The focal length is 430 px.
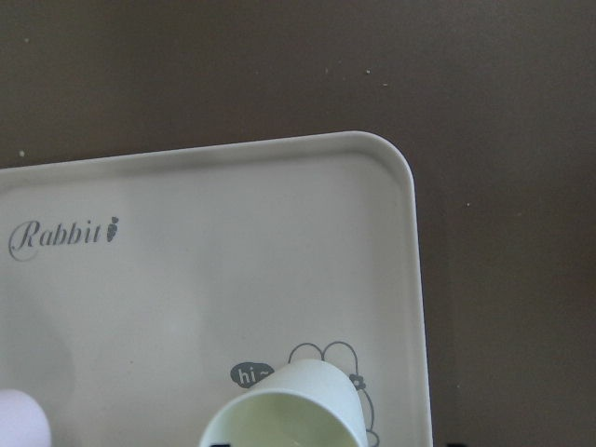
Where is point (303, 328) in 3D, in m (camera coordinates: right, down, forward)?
(0.002, 0.064, 0.259)

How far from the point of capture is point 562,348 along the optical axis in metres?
0.233

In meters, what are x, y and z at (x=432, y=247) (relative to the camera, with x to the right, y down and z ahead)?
(0.077, 0.014, 0.248)

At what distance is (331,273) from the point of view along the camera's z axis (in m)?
0.257

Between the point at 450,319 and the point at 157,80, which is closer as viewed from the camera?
the point at 450,319

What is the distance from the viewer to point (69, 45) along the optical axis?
0.978ft

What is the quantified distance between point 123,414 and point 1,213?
0.539 ft

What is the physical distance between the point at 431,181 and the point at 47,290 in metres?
0.263

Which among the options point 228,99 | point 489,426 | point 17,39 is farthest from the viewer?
point 17,39

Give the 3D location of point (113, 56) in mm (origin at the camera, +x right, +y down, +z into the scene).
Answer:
(-126, -112, 291)

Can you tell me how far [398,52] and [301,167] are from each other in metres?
0.088

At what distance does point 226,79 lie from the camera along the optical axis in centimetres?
27.5

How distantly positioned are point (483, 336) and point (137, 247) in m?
0.219

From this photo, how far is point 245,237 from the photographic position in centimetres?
26.8

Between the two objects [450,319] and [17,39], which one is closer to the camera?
[450,319]

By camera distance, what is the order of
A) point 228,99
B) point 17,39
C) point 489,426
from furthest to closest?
point 17,39 → point 228,99 → point 489,426

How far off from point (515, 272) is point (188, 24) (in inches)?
9.91

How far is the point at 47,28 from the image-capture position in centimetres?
30.2

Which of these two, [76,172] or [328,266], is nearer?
[328,266]

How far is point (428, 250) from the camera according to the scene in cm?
24.8

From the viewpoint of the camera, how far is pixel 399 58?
10.01 inches

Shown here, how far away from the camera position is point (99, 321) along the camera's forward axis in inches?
11.25

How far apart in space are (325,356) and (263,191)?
106 mm
